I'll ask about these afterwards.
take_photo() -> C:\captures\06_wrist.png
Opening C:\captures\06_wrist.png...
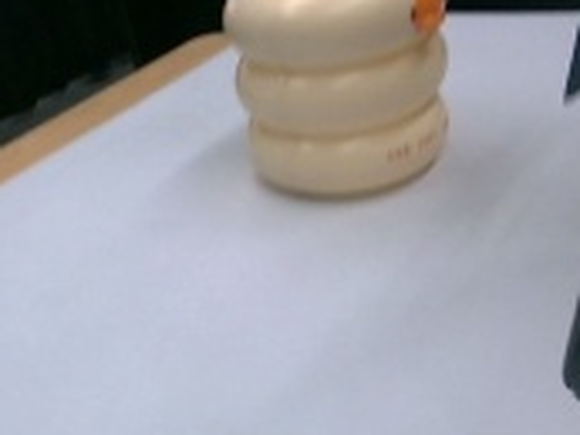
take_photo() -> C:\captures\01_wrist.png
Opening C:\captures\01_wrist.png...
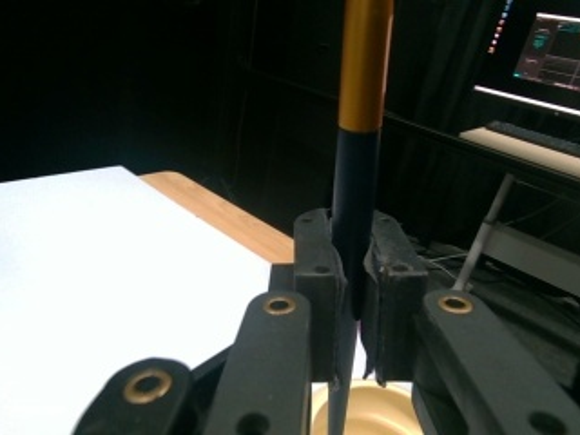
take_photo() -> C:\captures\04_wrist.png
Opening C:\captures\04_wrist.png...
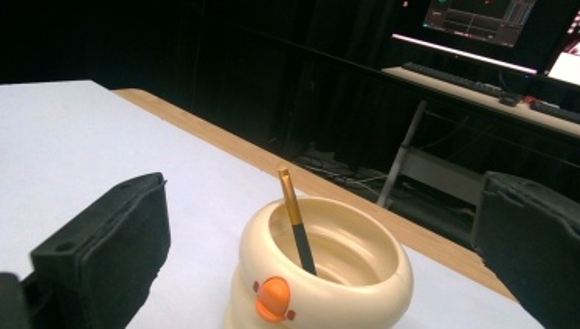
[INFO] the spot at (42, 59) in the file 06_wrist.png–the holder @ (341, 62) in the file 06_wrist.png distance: 2.311 metres
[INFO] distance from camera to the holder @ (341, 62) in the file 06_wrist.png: 0.336 metres
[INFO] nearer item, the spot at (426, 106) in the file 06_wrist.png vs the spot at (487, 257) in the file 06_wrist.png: The spot at (487, 257) in the file 06_wrist.png
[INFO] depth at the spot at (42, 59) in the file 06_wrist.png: 2.430 metres
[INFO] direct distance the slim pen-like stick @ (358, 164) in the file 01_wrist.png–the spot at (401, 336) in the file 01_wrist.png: 0.036 metres
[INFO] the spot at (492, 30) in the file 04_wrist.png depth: 1.339 metres
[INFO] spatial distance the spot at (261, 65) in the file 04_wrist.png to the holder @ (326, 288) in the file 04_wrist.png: 1.500 metres
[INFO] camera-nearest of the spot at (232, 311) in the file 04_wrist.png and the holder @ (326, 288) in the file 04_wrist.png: The holder @ (326, 288) in the file 04_wrist.png
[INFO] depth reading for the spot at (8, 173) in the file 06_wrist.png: 0.511 metres
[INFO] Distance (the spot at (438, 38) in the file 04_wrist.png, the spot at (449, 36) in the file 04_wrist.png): 0.043 metres
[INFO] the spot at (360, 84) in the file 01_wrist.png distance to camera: 0.075 metres
